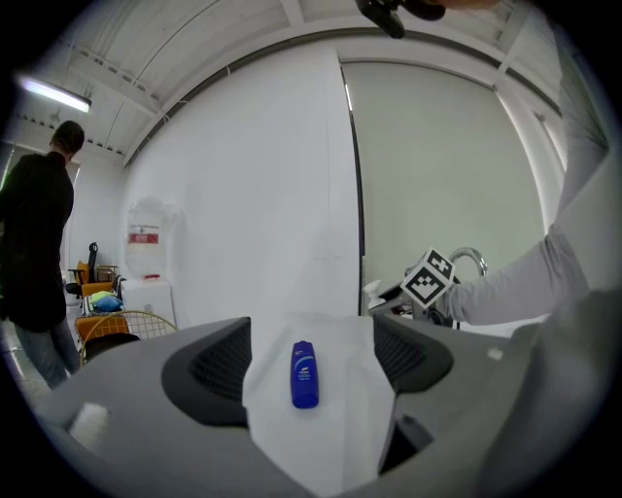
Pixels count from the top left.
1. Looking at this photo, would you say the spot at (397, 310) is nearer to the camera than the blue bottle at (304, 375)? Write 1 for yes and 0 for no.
0
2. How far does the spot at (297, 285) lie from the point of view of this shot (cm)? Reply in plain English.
From the viewpoint of this photo, the spot at (297, 285) is 49.1 cm away.
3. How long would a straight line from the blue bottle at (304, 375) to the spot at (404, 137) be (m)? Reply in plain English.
The straight-line distance between the blue bottle at (304, 375) and the spot at (404, 137) is 0.987 m.
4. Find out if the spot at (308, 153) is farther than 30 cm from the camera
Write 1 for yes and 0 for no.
1
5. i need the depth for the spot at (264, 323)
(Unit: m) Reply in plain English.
Measured from the camera, the spot at (264, 323) is 0.516 m away.
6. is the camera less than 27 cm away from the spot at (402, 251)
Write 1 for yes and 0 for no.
0
